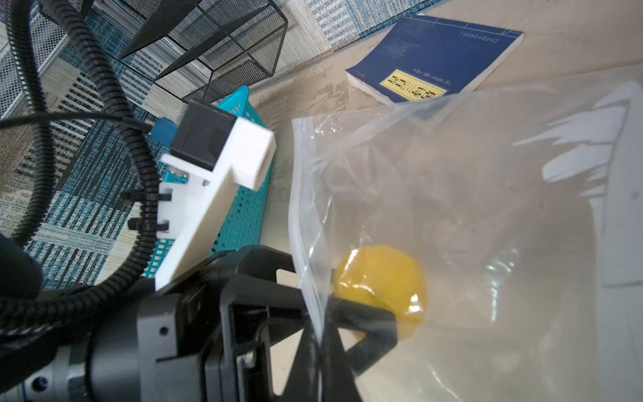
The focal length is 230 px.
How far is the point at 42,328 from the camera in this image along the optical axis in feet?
0.32

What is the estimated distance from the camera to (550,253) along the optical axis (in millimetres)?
182

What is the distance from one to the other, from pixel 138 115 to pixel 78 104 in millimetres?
113

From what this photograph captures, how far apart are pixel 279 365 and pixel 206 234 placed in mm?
240

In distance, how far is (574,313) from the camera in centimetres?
16.5

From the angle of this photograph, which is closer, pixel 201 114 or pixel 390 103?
pixel 201 114

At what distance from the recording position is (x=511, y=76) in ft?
0.81

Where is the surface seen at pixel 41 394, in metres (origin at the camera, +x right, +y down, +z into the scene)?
(-0.113, 0.073, 0.095)

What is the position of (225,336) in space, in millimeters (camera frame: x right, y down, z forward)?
(-35, 45, 85)

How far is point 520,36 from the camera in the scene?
246 mm

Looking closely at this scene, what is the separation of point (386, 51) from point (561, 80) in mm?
217

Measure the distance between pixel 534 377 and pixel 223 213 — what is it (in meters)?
0.23

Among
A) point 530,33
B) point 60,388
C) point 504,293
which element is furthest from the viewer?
point 530,33

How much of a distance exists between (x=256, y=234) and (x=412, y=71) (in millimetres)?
325

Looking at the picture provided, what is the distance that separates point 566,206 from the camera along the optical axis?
18.5 centimetres

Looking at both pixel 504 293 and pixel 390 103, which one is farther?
pixel 390 103

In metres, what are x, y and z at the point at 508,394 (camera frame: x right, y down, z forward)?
(0.133, 0.129, 0.171)

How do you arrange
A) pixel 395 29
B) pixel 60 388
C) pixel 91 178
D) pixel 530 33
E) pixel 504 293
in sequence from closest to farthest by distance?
pixel 60 388 < pixel 504 293 < pixel 530 33 < pixel 395 29 < pixel 91 178

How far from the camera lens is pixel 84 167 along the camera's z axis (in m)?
0.55

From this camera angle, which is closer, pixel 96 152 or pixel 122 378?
pixel 122 378

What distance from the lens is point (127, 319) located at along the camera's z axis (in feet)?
0.35

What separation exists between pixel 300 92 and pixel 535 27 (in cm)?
37.1

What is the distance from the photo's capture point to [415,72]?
306 millimetres
